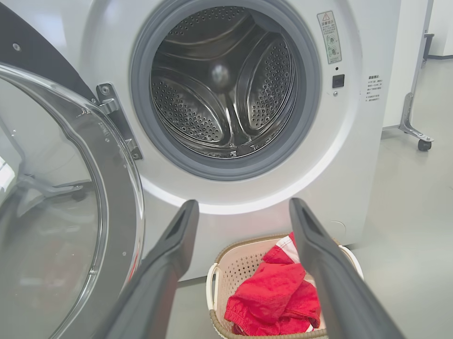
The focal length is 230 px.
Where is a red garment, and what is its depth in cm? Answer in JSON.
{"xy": [272, 309], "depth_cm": 41.0}
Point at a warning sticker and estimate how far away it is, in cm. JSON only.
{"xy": [325, 17], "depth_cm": 34.9}
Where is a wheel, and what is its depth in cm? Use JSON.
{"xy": [423, 146], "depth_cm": 102.1}
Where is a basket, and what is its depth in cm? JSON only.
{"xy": [234, 266], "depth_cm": 52.6}
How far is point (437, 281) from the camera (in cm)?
51.2
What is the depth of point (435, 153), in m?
0.984
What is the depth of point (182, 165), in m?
0.448
